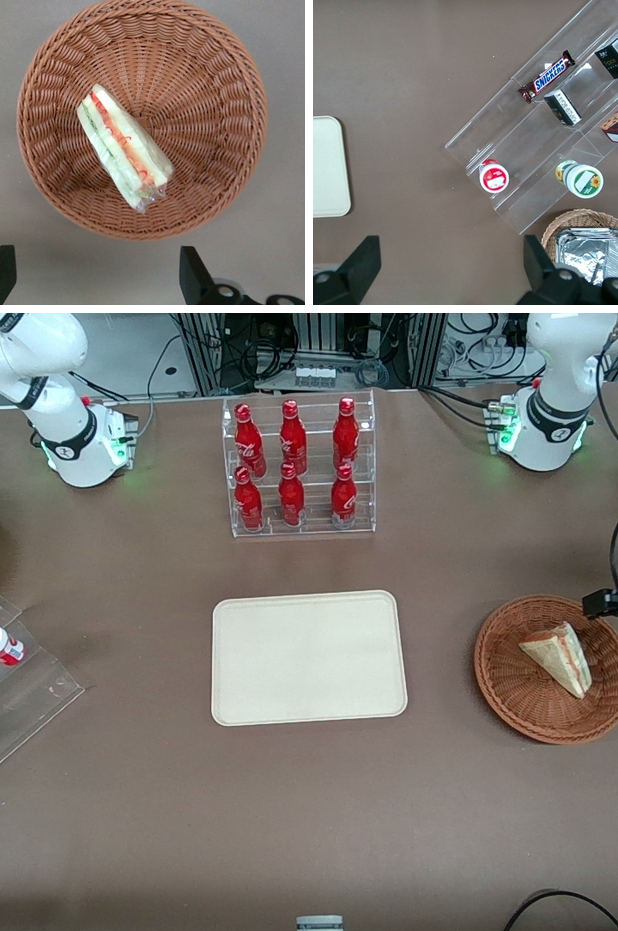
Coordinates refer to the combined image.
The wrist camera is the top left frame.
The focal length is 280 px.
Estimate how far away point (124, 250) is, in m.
0.449
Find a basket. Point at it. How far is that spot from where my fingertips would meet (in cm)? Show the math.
Where the fingertips would meet: at (99, 249), depth ≈ 16.3 cm
Basket: at (204, 71), depth ≈ 34.0 cm
Forward = object depth − fingertip depth = 34.0 − 16.3 = 17.7 cm
Right of the fingertips ≈ 11.5 cm
Down from the fingertips ≈ -16.1 cm
Straight-line distance = √(forward² + right² + down²) = √(17.7² + 11.5² + (-16.1)²) = 26.5 cm
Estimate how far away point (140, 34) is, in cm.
32.7
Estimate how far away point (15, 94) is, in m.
0.374
